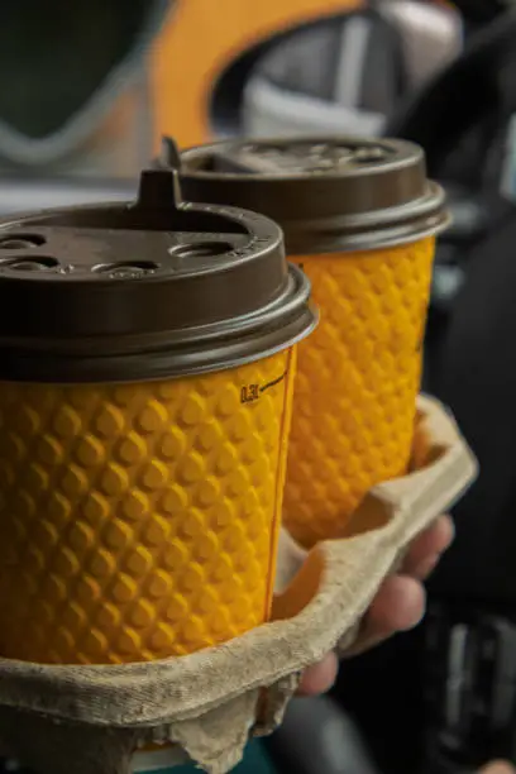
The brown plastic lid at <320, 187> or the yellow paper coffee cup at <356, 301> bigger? The yellow paper coffee cup.
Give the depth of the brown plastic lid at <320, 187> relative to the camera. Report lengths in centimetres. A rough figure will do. Roughly 45 centimeters.
